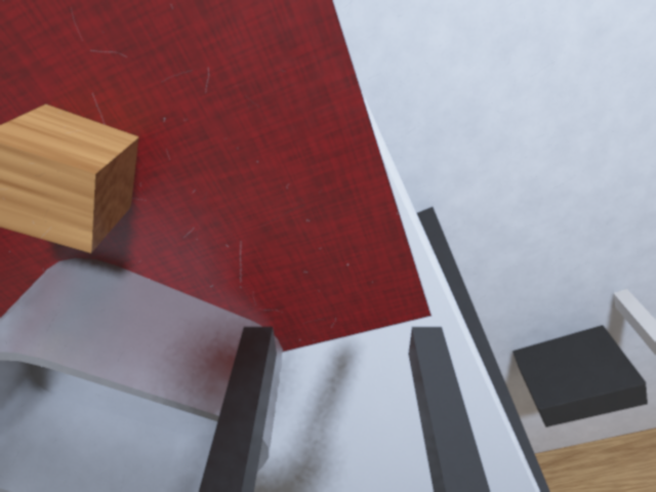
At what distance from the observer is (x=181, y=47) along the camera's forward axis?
0.155 meters

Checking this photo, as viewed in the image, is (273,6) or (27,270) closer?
(273,6)

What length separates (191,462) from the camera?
0.977 ft

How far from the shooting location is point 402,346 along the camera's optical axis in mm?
255

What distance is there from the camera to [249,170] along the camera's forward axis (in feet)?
0.606

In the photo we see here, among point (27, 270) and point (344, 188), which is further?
point (27, 270)

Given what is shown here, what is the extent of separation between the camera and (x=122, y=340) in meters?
0.190

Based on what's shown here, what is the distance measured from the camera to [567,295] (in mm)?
1215

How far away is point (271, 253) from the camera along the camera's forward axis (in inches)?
8.37

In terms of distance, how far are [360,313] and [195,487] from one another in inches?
7.13

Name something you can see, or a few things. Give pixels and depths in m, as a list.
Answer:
- block (65, 176): 0.145 m
- bin (124, 354): 0.186 m

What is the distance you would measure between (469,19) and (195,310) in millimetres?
836

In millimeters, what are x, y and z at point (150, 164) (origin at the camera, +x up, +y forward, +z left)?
(38, 184, 83)

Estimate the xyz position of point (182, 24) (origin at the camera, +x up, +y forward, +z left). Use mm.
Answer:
(85, 150, 56)

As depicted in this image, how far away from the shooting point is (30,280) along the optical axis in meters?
0.226

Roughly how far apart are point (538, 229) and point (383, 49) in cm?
64.0

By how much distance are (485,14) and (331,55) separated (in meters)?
0.806

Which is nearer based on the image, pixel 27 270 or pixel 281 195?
pixel 281 195
